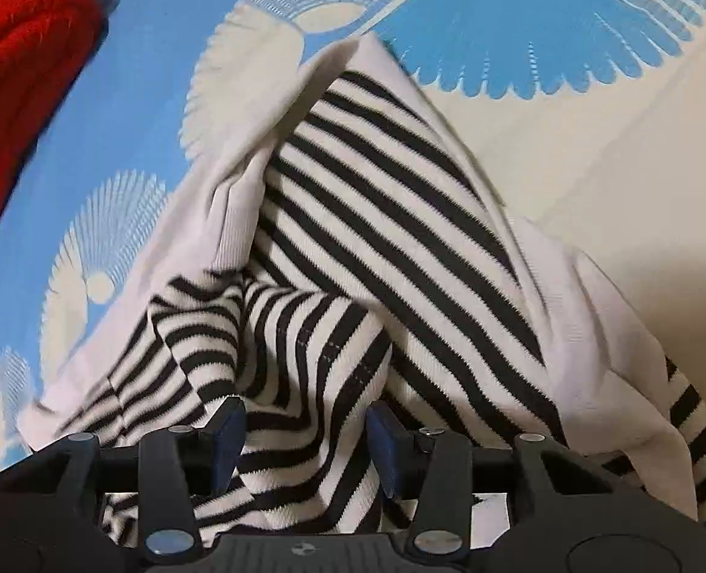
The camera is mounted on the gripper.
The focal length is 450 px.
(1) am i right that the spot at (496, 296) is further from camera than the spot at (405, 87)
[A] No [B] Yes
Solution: A
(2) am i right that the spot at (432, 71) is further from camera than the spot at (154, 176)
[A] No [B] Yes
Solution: A
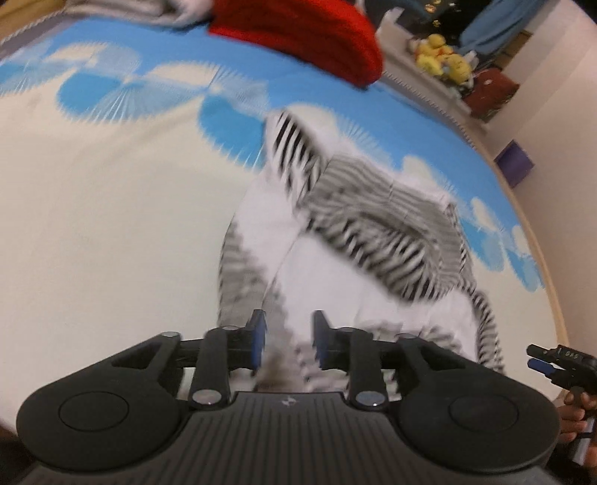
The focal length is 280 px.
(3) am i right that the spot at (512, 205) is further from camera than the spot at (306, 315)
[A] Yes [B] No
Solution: A
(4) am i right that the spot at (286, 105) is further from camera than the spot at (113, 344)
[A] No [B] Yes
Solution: B
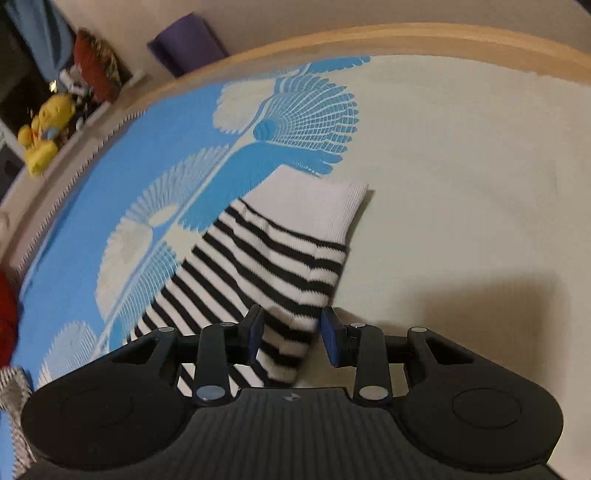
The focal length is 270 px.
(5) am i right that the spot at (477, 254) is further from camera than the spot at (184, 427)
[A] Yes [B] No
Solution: A
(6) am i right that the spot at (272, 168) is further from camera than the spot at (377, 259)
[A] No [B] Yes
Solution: B
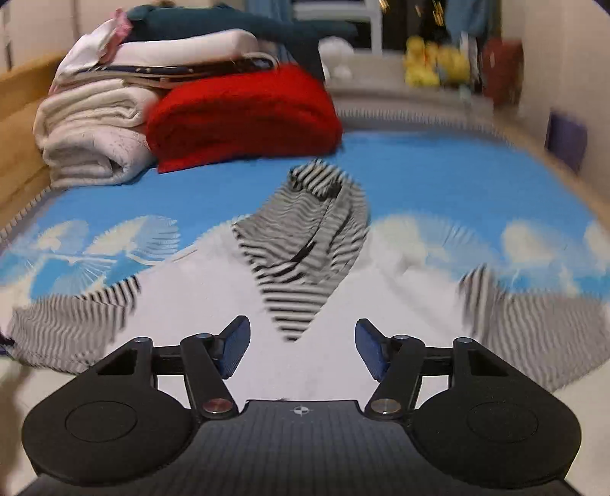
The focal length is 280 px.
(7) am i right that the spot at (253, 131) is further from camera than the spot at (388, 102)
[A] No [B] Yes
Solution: A
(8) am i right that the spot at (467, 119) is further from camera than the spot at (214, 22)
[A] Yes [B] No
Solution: A
